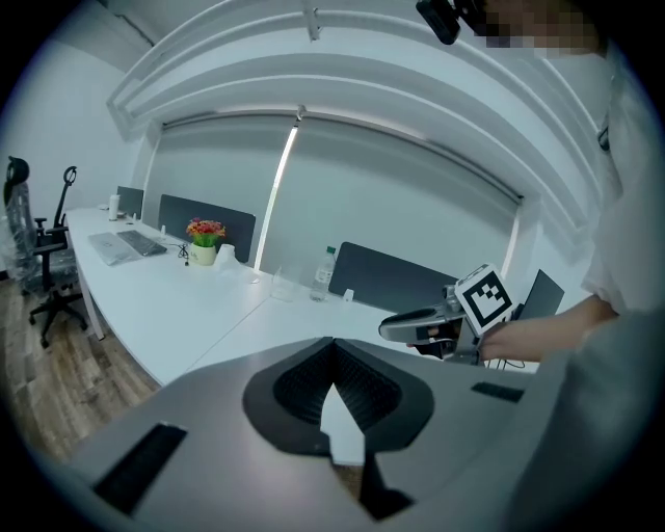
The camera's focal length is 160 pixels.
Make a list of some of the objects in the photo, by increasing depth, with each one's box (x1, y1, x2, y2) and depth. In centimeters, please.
potted flower plant: [186, 218, 225, 266]; 55.0 cm
clear plastic bottle: [310, 246, 336, 301]; 57.2 cm
dark gray desk divider: [329, 242, 457, 313]; 65.9 cm
gray window blind: [261, 117, 517, 284]; 86.2 cm

